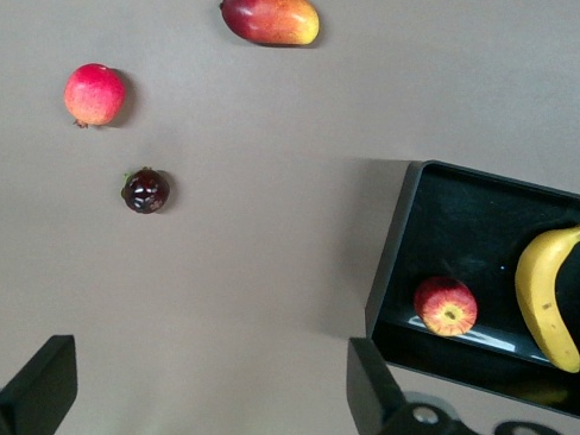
Question: At what distance from the camera does the small dark red fruit located at (145, 193) appear? [centimetres]
Answer: 60.5 centimeters

Question: For my lab report, what is the width of the small dark red fruit located at (145, 193)? [centimetres]
Answer: 5.8 centimeters

Question: Roughly how far is the banana located at (541, 259) from the box located at (465, 222) in the actual scene? [centimetres]
Answer: 9.3 centimeters

Question: How far do you reckon the small dark red fruit located at (145, 193) is from the apple located at (443, 301)? [centimetres]
Answer: 39.4 centimeters

